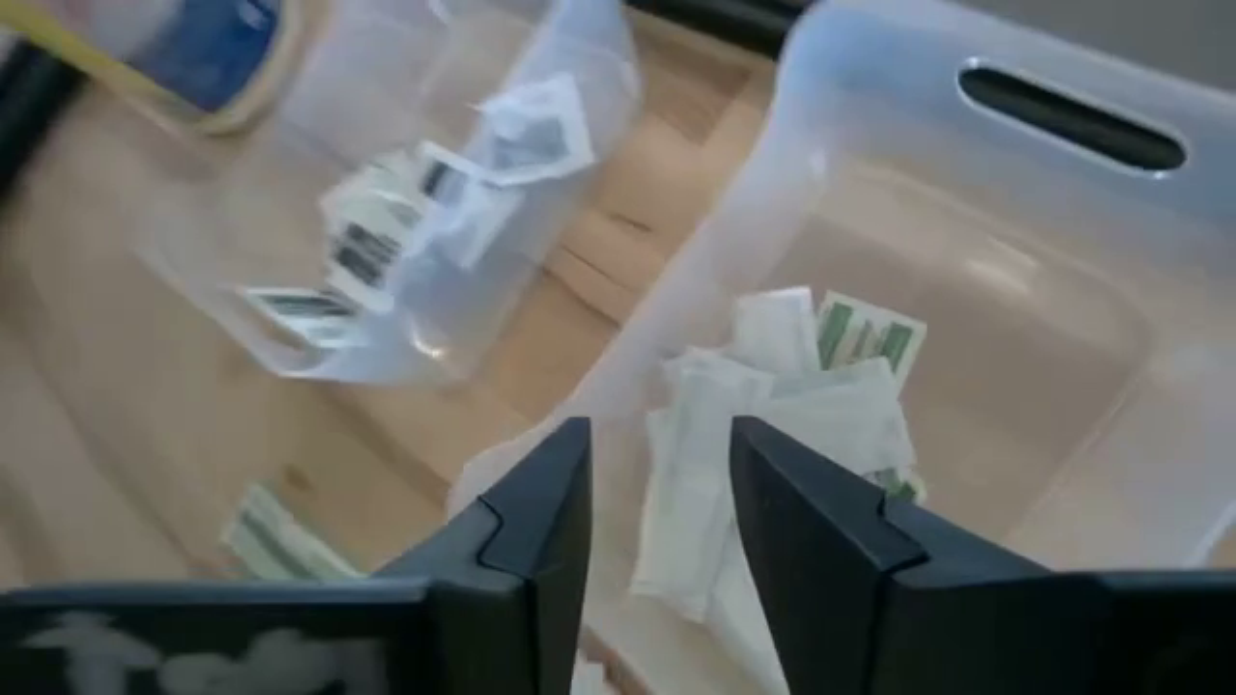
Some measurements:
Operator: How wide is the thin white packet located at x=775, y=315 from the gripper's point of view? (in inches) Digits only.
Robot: 1.2
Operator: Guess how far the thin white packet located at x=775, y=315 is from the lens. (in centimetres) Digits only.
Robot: 22.5
